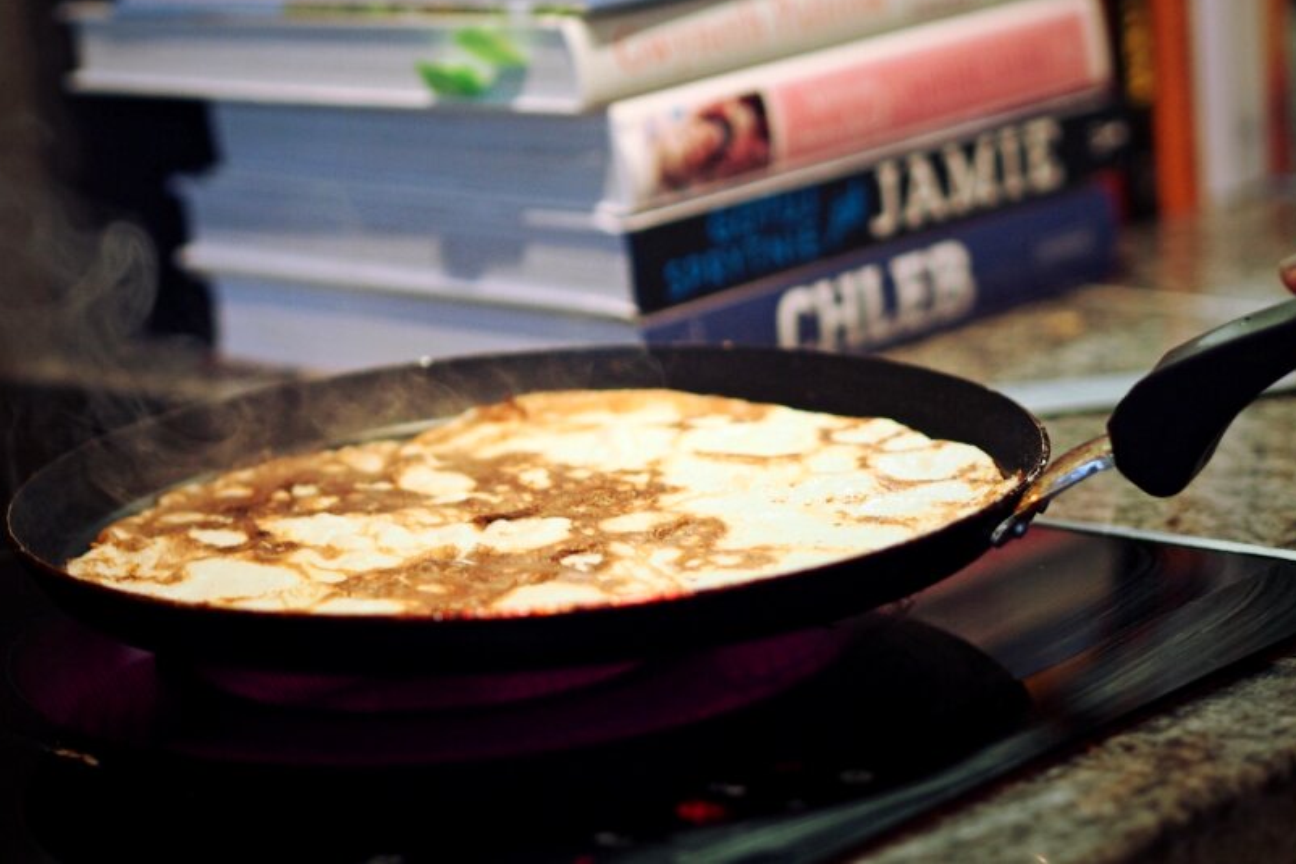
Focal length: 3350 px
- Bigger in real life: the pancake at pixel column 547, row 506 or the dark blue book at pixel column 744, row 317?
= dark blue book
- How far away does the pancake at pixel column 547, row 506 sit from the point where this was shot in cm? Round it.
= 76
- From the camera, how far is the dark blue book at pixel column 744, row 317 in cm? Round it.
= 94
